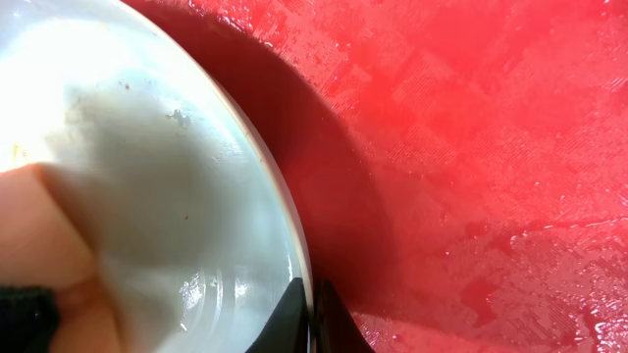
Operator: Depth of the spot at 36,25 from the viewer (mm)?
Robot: 108 millimeters.
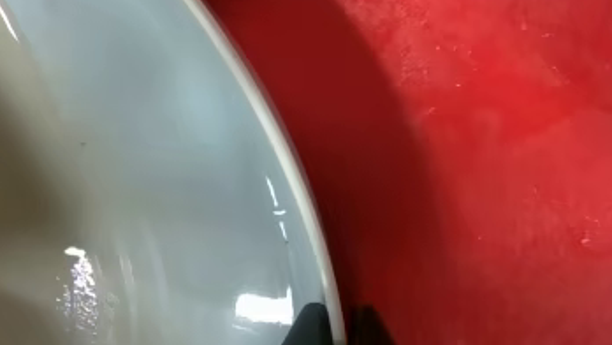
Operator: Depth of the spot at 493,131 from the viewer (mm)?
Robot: 85 millimeters.
